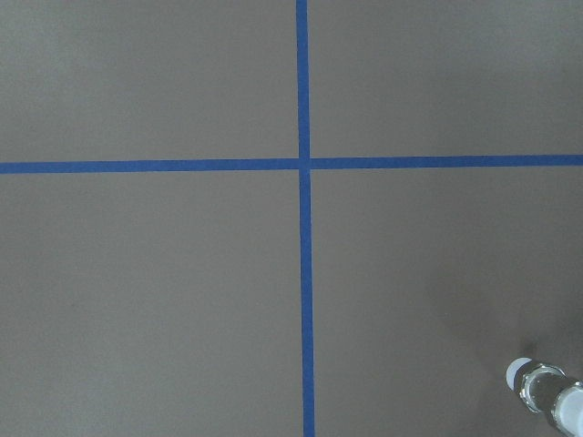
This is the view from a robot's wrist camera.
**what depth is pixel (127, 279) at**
Maybe 37.8 cm.

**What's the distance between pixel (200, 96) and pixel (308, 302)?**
Around 20.9 cm, point to point.

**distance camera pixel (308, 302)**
38.0 cm or so.

